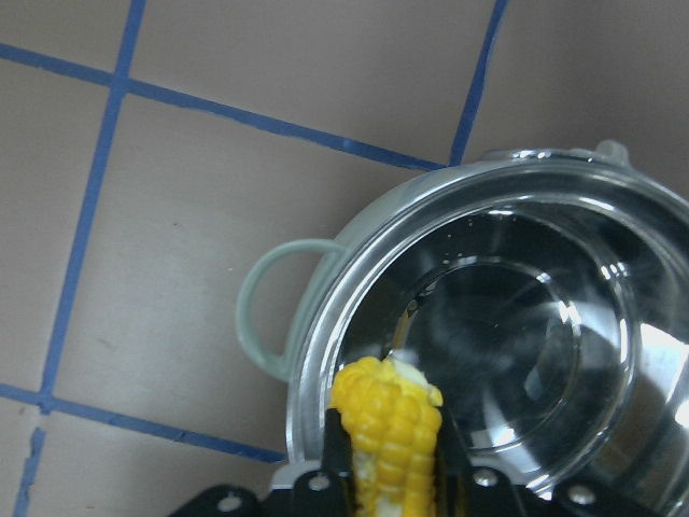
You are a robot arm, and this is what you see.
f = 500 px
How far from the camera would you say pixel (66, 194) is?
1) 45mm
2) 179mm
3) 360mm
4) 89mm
3)
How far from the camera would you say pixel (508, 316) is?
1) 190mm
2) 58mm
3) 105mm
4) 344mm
4)
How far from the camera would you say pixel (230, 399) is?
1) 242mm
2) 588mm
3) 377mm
3)
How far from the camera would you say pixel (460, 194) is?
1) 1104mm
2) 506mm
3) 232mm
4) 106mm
3)
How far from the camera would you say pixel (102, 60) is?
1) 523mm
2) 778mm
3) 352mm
3)
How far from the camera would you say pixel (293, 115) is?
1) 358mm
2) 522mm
1)
